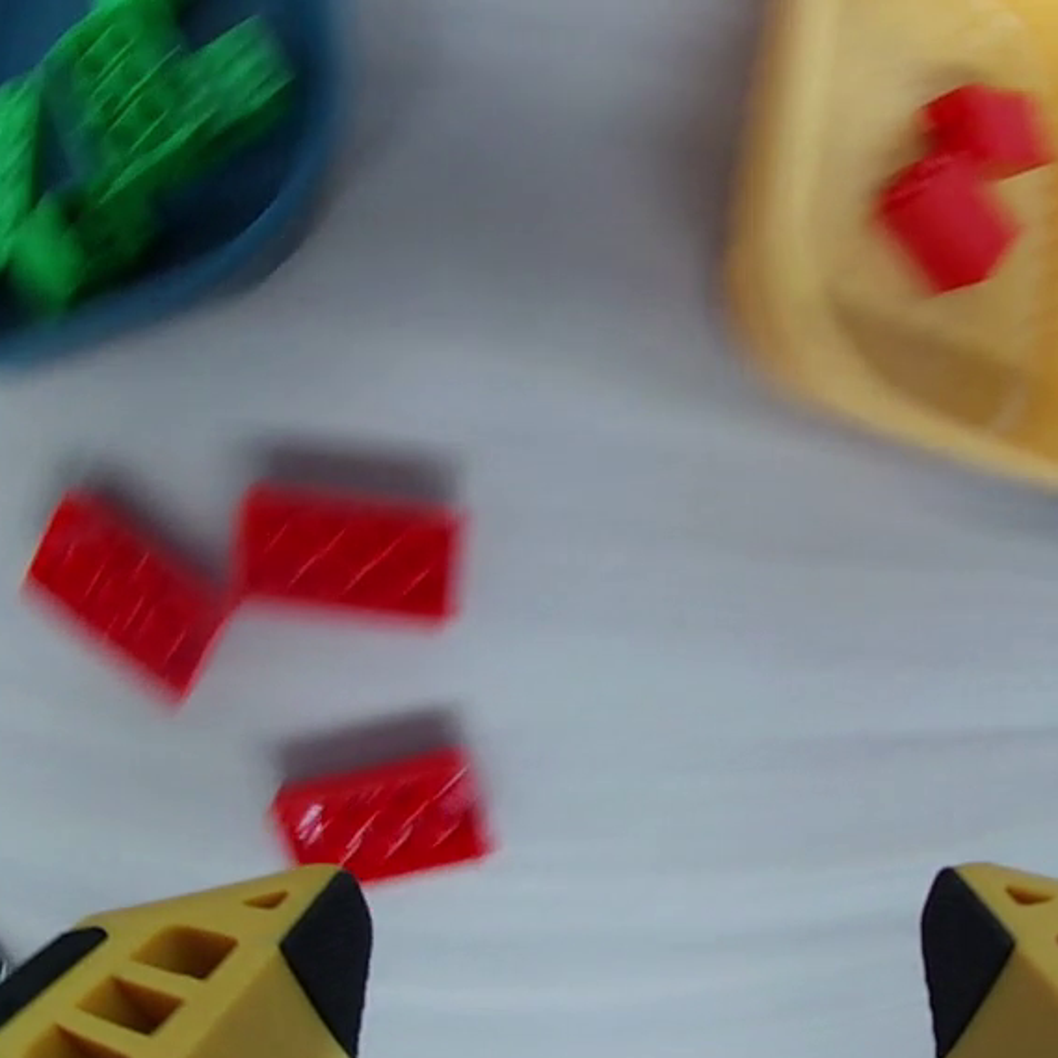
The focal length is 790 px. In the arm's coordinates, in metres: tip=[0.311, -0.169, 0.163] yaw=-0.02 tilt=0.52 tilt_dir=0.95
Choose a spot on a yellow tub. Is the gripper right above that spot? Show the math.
Yellow tub: pixel (1018, 374)
Where the gripper would land: (470, 678)
Offset right in the image ≈ 0.214 m
Offset up in the image ≈ 0.110 m
Image right, in the arm's axes = (cos(yaw), sin(yaw)) = (cos(-0.02), sin(-0.02)) = (1.000, -0.020)
Image up, in the arm's axes = (-sin(yaw), cos(yaw)) = (0.020, 1.000)
Move = offset right × image right + offset up × image up = 0.214 × (1.000, -0.020) + 0.110 × (0.020, 1.000) = (0.216, 0.106) m
New position = tip + move = (0.311, -0.169) + (0.216, 0.106) = (0.527, -0.063) m
Length of the move = √(0.216² + 0.106²) = 0.241 m
Lined up (within 0.02 m)? 0.241 ≥ 0.02, so no
